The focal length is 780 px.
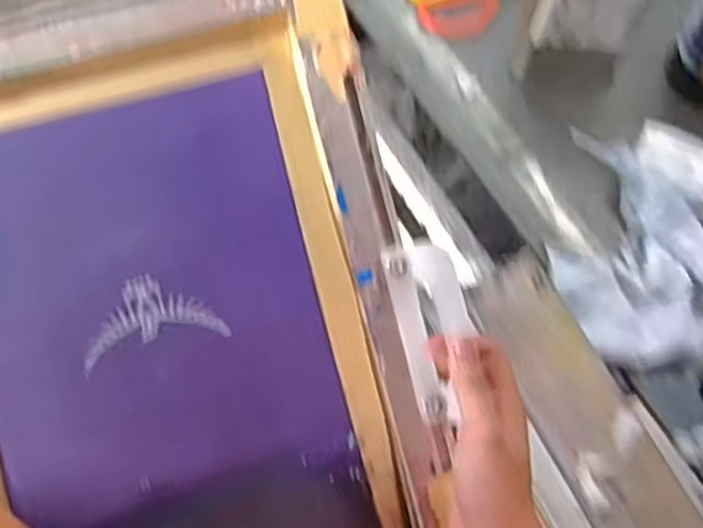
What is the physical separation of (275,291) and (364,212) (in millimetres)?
85

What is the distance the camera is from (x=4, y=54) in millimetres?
513

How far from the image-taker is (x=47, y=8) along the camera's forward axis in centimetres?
52.1

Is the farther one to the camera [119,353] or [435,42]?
[435,42]

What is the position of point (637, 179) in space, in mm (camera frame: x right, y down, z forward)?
(279, -84, 770)

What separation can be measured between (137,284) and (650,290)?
47.1 cm

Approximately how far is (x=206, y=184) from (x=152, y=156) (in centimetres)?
4.3

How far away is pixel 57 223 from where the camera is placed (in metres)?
0.534

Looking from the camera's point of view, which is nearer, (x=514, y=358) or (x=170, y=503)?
(x=170, y=503)

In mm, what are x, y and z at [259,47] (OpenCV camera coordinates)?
(-65, -151, 533)

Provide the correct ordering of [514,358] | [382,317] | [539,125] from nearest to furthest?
[382,317] → [514,358] → [539,125]

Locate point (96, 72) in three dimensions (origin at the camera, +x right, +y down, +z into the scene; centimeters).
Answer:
(-17.5, -13.1, 52.0)

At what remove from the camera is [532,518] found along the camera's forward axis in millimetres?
450

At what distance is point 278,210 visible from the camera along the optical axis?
1.784 ft

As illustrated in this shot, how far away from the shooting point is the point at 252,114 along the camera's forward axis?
1.779 feet

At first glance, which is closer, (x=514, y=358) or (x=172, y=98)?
(x=172, y=98)

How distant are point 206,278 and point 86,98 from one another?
0.149m

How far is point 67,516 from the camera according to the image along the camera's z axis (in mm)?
534

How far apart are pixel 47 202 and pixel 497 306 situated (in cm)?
38.7

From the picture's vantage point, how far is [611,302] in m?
0.742

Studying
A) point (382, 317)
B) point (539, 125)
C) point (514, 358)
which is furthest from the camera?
point (539, 125)

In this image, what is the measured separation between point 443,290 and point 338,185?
0.334 ft

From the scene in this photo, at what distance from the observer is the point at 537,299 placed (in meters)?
0.699
